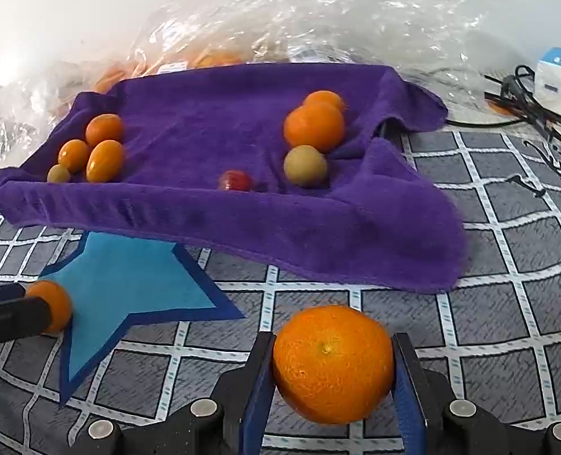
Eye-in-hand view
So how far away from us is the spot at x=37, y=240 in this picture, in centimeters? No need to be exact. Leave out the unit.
24
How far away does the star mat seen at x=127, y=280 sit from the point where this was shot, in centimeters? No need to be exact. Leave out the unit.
20
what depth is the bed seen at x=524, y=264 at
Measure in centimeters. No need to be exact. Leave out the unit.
15
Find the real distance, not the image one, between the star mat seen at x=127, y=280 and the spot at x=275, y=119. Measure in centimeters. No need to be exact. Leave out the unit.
18
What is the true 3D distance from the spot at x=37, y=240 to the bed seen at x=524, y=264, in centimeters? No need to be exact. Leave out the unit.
35
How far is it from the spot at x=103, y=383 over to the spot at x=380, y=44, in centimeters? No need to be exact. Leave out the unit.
40
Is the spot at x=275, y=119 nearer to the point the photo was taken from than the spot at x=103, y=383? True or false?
false
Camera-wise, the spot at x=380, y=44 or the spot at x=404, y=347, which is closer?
spot at x=404, y=347
